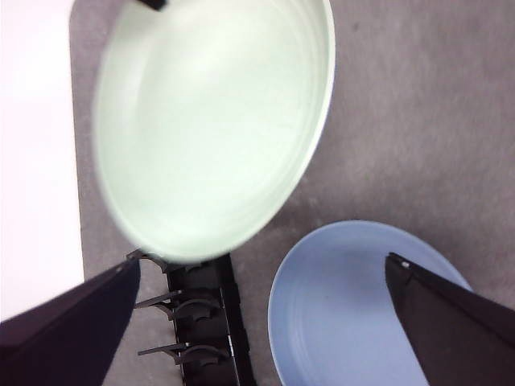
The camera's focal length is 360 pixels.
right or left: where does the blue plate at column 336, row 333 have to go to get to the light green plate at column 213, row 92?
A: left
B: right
A
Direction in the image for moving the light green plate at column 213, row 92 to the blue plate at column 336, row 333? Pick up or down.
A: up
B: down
B
